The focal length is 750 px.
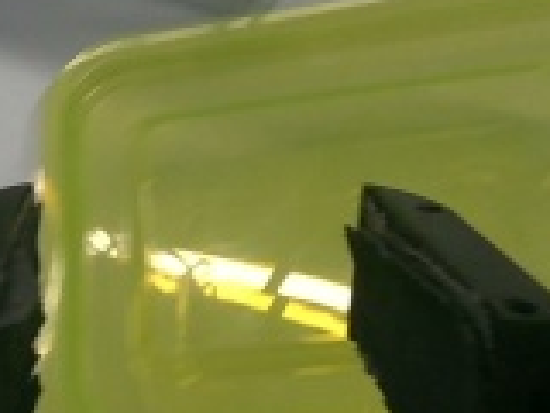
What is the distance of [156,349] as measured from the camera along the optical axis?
8.29 inches

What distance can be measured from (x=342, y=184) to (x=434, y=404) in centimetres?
14.7

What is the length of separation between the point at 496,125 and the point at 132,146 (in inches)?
4.30

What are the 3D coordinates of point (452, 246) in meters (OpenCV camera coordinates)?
(0.019, 0.004, 0.090)

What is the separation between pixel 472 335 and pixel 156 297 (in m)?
0.150

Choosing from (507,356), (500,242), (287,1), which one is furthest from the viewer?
(287,1)

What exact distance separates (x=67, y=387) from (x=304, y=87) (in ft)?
0.375

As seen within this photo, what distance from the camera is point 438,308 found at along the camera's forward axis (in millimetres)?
84

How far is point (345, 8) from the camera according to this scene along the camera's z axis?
209mm

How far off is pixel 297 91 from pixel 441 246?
153 mm

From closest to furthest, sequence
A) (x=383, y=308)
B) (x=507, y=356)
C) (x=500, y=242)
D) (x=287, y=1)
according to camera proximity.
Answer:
(x=507, y=356) → (x=383, y=308) → (x=500, y=242) → (x=287, y=1)

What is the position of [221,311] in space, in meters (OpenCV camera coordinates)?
(-0.016, 0.030, 0.215)

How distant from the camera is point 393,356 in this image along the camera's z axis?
0.096 metres

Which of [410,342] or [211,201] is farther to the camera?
[211,201]

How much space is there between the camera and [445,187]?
229 millimetres

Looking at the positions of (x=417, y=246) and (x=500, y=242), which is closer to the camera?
(x=417, y=246)

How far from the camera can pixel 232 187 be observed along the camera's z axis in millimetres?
230

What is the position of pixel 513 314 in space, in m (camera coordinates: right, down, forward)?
(0.022, 0.010, 0.076)

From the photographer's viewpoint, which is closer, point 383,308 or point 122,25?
point 383,308

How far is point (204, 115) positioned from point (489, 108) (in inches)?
3.35

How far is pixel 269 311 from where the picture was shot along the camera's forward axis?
8.46 inches

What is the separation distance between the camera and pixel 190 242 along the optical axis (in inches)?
8.80

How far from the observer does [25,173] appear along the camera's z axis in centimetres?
24.0
